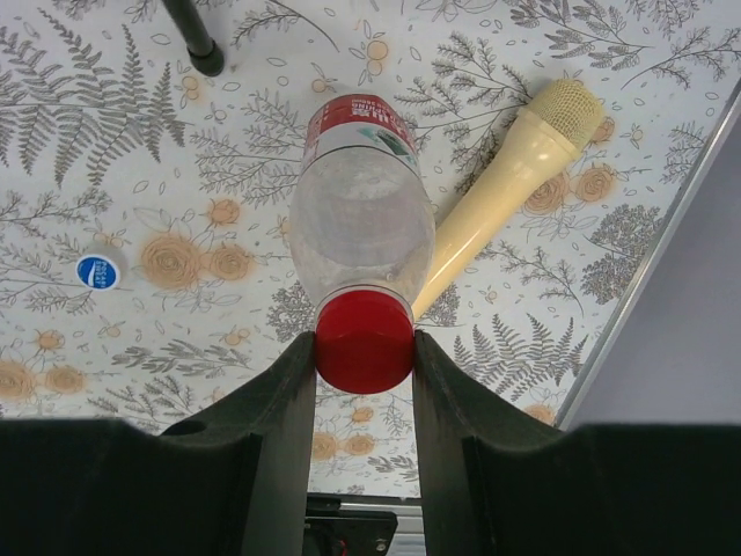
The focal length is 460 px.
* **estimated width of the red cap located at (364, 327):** 2.9cm
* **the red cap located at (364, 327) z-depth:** 13.2cm
